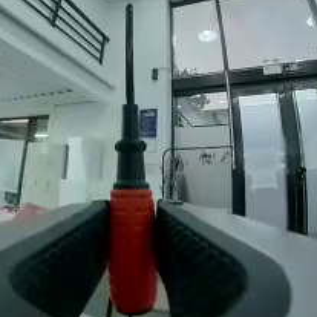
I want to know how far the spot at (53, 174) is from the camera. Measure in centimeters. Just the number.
358.2
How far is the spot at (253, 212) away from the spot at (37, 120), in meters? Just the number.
4.202
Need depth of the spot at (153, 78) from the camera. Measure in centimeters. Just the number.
353.9
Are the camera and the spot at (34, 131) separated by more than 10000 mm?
No.
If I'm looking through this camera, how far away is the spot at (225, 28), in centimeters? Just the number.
345.7
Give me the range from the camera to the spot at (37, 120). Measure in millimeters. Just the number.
4333
